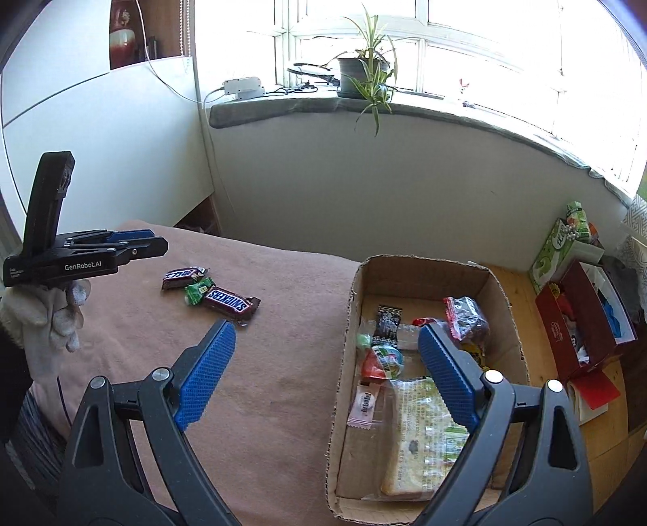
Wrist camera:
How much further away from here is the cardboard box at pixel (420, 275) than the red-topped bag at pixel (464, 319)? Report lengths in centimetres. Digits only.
6.8
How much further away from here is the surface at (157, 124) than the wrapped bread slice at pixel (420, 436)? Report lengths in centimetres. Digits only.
36.1
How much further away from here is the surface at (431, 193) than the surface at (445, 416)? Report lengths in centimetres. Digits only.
47.4
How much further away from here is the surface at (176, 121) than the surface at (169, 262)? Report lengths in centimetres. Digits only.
21.2
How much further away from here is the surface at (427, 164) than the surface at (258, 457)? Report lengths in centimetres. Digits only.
42.1
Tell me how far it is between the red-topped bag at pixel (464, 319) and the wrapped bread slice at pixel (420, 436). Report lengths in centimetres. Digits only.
12.3
